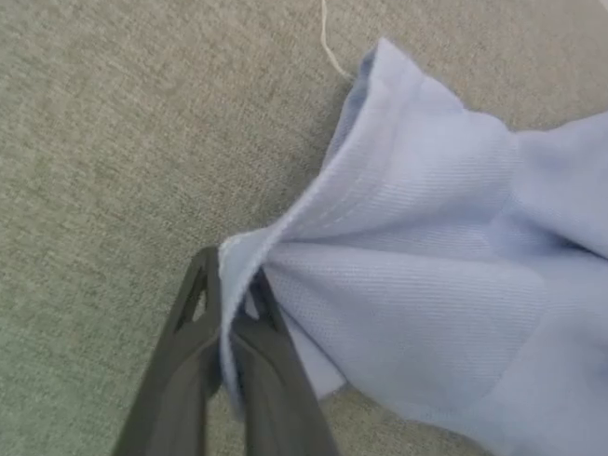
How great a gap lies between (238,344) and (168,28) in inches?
3.71

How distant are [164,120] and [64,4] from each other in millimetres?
40

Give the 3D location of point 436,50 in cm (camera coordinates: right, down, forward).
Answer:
(5.3, -7.2, 19.0)

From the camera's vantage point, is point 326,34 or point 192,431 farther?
point 326,34

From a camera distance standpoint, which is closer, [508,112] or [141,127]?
[141,127]

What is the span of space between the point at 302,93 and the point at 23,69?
0.08 m

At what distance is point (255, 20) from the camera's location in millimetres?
141

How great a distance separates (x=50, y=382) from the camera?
4.36 inches

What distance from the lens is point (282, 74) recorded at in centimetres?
14.6

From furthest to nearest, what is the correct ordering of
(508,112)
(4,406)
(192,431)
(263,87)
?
(508,112)
(263,87)
(4,406)
(192,431)

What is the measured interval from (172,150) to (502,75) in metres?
0.16

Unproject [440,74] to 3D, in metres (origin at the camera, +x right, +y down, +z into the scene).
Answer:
(0.055, -0.062, 0.190)

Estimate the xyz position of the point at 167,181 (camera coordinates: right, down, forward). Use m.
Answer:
(-0.038, -0.013, 0.124)

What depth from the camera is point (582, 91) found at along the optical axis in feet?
0.88

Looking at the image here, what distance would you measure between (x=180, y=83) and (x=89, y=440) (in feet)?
0.33

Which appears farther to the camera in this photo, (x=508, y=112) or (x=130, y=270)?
(x=508, y=112)

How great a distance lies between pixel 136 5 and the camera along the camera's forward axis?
0.12 metres

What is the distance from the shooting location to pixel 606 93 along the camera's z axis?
286mm

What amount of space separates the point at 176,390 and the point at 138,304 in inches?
2.38

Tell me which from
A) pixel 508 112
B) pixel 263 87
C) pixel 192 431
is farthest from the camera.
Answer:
pixel 508 112

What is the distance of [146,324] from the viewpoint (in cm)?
12.2

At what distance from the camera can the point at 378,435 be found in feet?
0.56

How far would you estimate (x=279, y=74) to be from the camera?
145 mm
